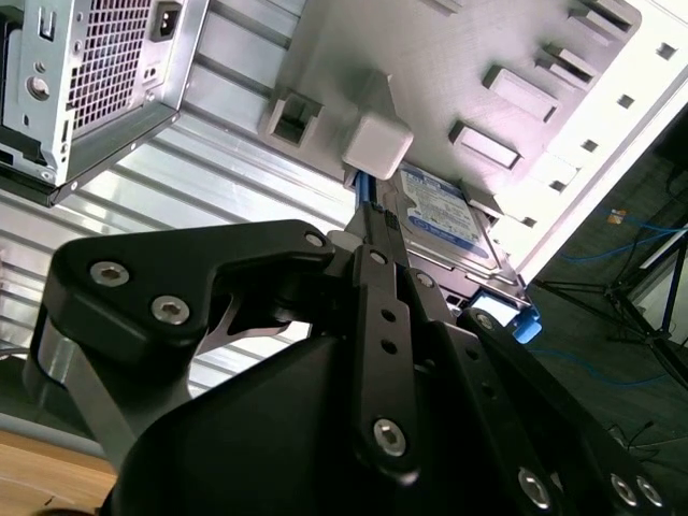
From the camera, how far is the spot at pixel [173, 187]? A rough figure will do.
~38 centimetres
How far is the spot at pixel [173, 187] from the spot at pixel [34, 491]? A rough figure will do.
~88 centimetres
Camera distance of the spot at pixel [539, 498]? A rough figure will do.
~6 centimetres
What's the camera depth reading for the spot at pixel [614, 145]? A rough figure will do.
~35 centimetres
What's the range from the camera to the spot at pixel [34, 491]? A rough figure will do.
~87 centimetres
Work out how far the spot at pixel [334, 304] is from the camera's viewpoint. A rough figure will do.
~11 centimetres
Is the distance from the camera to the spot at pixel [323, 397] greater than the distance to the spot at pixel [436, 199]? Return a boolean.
false
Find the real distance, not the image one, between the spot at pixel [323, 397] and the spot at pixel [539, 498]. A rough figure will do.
~4 centimetres
